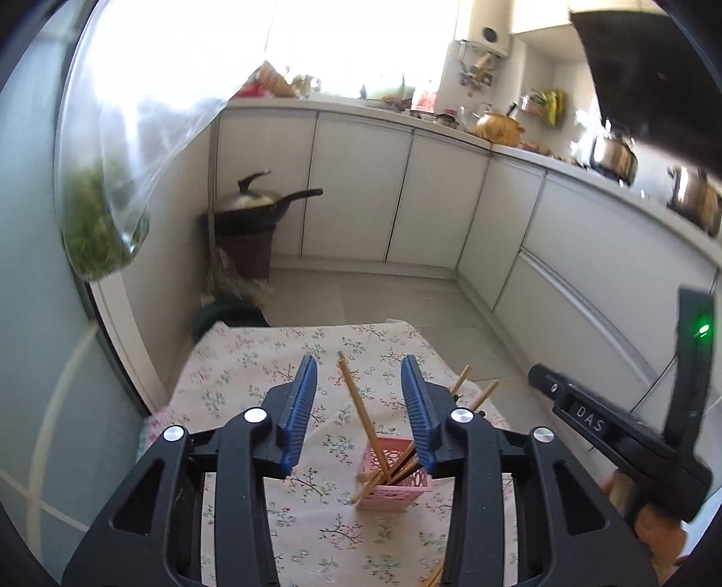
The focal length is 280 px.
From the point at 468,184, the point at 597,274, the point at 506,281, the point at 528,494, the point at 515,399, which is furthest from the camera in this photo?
the point at 468,184

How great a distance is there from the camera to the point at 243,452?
6.5 cm

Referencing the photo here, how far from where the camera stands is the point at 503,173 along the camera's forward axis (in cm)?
102.2

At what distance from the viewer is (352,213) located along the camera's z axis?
1.179 metres

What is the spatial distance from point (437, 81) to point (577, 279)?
1429mm

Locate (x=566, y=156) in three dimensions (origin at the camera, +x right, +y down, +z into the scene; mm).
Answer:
(1180, -799, 1121)

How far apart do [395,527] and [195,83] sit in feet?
1.826

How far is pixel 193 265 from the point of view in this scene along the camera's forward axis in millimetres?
856

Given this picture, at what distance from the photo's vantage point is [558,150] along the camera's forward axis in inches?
46.05

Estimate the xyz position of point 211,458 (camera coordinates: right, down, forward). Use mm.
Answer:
(-46, 50, 65)

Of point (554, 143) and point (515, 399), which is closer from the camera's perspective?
point (515, 399)

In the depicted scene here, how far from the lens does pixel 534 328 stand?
872mm

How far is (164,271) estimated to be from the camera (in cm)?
63.1

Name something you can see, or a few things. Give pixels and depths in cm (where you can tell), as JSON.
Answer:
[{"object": "pink holder", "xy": [392, 473], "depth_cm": 29.3}, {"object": "green light", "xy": [703, 328]}, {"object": "cloth-covered table", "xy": [253, 361], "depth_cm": 47.5}]

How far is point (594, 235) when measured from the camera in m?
0.606

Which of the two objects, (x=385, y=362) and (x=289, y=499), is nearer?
(x=289, y=499)

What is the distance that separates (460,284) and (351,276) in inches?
22.91

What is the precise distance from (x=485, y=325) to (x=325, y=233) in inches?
33.13
